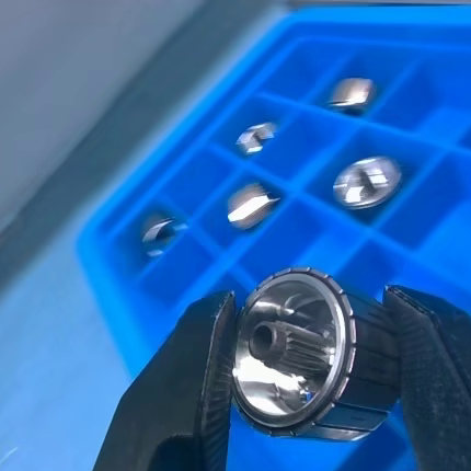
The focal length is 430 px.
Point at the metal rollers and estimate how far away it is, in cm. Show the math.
Pixel: (296, 355)
Edges: (310, 437), (324, 274)
Size in the image = √((324 - 310)² + (437 - 274)²) = 164 px
Real size ≈ 3.4 cm
Distance from the camera = focal length · real size / size in the image = 430 · 3.4 / 164 = 8.9 cm
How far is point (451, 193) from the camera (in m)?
0.194
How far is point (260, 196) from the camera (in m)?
0.247
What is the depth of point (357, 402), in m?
0.087
